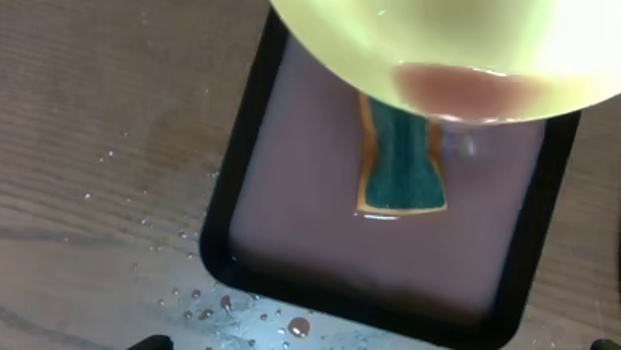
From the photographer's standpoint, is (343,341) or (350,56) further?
(343,341)

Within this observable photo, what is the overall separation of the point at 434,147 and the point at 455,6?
0.102 metres

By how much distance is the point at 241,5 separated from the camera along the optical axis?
0.319 m

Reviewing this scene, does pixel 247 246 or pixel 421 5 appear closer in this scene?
pixel 421 5

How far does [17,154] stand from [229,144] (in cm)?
13.0

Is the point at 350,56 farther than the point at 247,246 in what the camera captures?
No

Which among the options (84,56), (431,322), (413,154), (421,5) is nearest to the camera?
(421,5)

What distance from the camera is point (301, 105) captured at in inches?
12.24

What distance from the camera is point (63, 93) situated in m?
0.325

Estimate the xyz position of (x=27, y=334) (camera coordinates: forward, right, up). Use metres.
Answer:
(0.324, -0.173, -0.099)

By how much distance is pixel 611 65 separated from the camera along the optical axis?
18.7cm

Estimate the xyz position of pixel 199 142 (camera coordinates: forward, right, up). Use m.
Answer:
(0.319, -0.068, 0.020)

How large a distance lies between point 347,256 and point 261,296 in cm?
6.0

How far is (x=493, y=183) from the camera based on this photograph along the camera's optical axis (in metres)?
0.301

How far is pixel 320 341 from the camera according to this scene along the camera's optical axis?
310 millimetres

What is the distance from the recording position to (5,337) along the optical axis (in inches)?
12.78

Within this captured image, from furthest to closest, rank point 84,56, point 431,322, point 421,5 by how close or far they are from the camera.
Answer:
point 84,56, point 431,322, point 421,5

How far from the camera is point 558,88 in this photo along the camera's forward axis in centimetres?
19.7

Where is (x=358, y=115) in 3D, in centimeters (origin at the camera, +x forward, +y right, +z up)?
(30.8, 3.1, 3.7)

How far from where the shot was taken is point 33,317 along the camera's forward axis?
0.324 meters

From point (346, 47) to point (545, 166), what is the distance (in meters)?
0.165

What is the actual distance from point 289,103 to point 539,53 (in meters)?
0.157

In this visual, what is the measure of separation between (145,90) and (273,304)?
0.156 m
